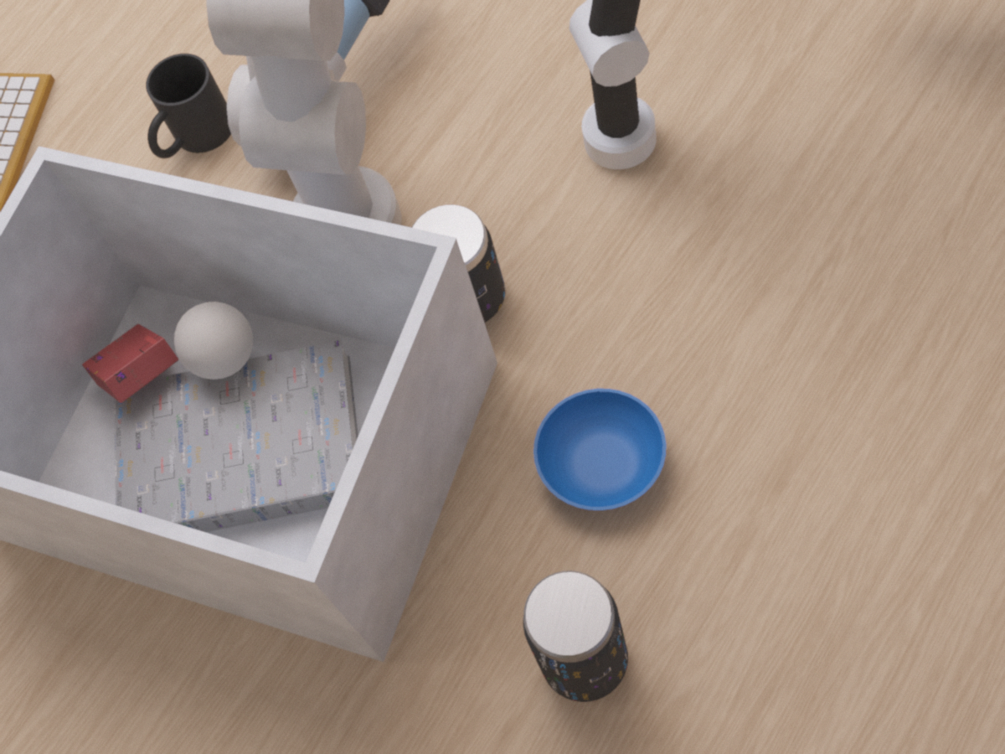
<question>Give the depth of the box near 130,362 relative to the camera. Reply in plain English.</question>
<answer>The distance from the camera to the box near 130,362 is 1.22 metres.</answer>
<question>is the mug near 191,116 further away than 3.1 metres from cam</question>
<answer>no</answer>
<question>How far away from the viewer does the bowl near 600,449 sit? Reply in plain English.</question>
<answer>By my estimate, the bowl near 600,449 is 1.20 metres from the camera.</answer>
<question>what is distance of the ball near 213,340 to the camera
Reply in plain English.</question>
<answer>The estimated depth of the ball near 213,340 from the camera is 1.20 metres.</answer>
